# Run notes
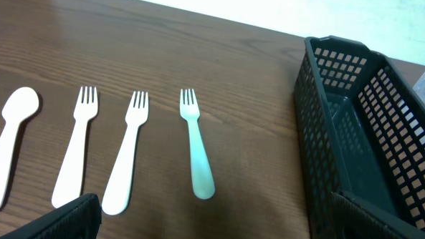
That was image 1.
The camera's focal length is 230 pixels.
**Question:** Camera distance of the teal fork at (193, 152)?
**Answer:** 27.1 cm.

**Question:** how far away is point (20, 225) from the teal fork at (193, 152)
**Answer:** 16.4 cm.

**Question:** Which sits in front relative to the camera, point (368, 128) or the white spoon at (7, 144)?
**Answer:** The white spoon at (7, 144).

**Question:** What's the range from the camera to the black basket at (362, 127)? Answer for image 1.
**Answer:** 33.3 cm.

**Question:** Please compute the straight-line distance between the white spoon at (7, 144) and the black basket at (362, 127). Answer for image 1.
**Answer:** 44.0 cm.

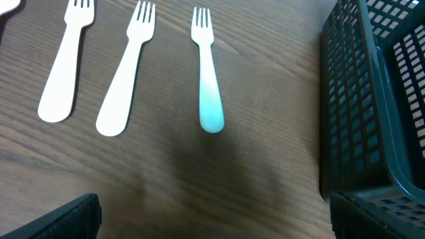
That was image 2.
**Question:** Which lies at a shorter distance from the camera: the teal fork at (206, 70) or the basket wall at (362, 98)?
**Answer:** The basket wall.

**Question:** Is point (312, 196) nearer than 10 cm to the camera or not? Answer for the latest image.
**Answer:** No.

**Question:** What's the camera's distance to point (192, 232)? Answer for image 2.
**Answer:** 16.8 cm.

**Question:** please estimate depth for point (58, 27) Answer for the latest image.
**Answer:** 23.3 cm.

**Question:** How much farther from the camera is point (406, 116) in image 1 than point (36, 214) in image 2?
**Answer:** 11.8 cm.

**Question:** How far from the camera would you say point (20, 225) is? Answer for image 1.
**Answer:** 19.8 cm.

